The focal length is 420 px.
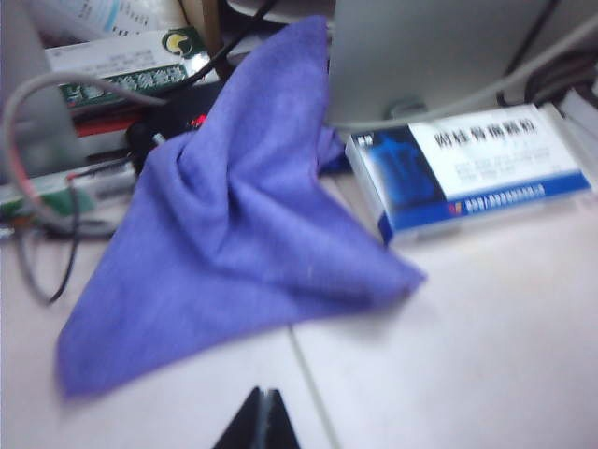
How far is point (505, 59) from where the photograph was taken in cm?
40.6

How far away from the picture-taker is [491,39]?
385 millimetres

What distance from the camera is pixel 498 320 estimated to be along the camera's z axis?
287 mm

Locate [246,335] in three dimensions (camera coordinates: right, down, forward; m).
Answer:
(-0.038, 0.069, 0.266)

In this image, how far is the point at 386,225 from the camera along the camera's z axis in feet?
1.028

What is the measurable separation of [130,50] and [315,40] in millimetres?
149

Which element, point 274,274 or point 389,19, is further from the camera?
point 389,19

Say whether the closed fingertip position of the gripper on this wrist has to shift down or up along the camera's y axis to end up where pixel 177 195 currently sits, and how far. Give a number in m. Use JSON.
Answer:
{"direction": "up", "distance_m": 0.058}

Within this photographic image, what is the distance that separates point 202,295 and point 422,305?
0.148 meters

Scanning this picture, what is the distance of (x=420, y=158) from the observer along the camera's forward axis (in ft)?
1.125

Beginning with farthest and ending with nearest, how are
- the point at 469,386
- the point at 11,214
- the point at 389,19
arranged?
the point at 389,19
the point at 11,214
the point at 469,386

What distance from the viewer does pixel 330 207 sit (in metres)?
0.309

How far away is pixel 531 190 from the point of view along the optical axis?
0.343 metres

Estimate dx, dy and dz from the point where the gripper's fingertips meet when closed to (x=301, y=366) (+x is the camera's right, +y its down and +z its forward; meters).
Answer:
(0.006, 0.047, 0.161)

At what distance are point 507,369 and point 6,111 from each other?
0.346m

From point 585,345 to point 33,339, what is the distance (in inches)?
13.68

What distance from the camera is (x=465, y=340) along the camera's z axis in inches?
10.85

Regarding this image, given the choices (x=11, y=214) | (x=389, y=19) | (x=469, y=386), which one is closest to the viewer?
(x=469, y=386)

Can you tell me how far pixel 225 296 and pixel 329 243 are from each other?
76mm

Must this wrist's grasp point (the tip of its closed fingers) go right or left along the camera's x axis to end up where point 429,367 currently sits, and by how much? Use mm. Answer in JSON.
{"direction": "right", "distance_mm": 84}

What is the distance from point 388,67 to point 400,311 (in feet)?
0.689

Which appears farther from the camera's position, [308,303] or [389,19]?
[389,19]

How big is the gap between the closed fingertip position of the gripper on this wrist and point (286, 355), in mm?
169

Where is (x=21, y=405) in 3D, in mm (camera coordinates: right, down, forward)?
(-154, 97, 229)

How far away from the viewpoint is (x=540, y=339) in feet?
0.919

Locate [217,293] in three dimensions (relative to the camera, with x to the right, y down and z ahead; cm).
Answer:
(-5.9, 4.4, 27.8)

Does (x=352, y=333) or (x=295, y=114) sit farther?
(x=295, y=114)
